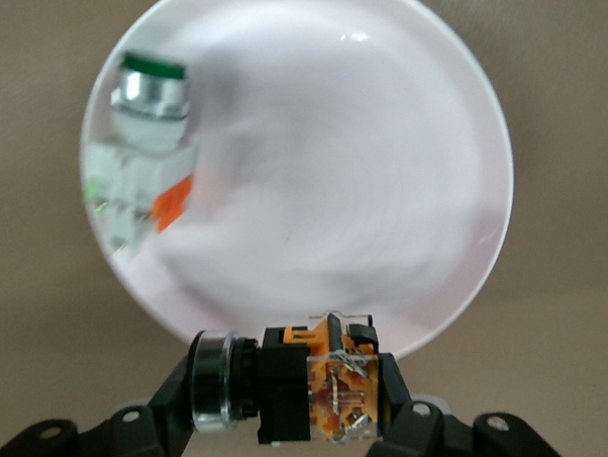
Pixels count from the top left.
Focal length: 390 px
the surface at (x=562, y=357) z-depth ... 0.206 metres
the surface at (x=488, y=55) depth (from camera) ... 0.152 metres
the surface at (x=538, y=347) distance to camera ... 0.206 metres
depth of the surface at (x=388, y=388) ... 0.125 metres
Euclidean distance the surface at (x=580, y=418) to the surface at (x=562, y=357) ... 0.048 metres
